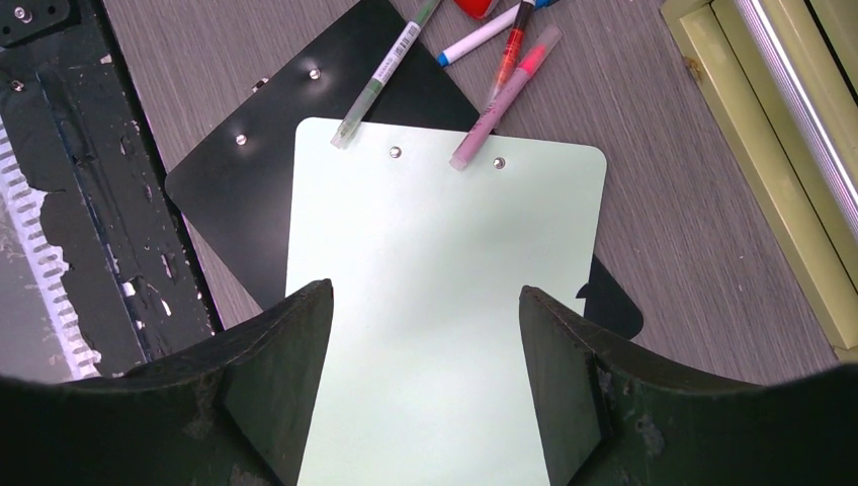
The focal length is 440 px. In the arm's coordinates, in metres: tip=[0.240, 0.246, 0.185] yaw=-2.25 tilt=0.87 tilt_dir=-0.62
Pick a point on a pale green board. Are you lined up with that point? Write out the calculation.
Pale green board: at (427, 237)
Where the gripper would land, going straight down: (442, 263)
Gap right in the image ≈ -0.010 m
Gap up in the image ≈ 0.019 m
Image right, in the arm's axes = (cos(yaw), sin(yaw)) = (cos(-2.25), sin(-2.25)) = (-0.628, -0.778)
Image up, in the arm's axes = (-sin(yaw), cos(yaw)) = (0.778, -0.628)
Move = gap right * image right + gap up * image up = -0.010 * (-0.628, -0.778) + 0.019 * (0.778, -0.628) = (0.021, -0.004) m
Target = tip + move = (0.240, 0.246) + (0.021, -0.004) = (0.261, 0.242) m
Length of the move = sqrt(0.021^2 + (-0.004)^2) = 0.021 m
Lined up (within 0.02 m)? 0.021 >= 0.02, so no
